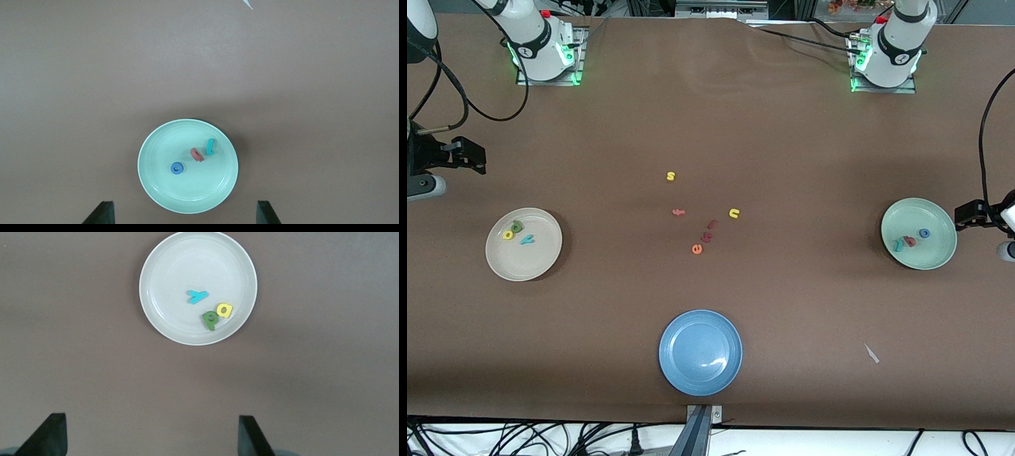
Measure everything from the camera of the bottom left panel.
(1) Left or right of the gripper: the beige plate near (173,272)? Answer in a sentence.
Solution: That's right.
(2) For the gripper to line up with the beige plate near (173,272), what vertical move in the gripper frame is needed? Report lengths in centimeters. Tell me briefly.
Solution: A correction of 9.2 centimeters up.
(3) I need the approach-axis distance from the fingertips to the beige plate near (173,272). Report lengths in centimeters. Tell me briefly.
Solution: Approximately 35.3 centimeters.
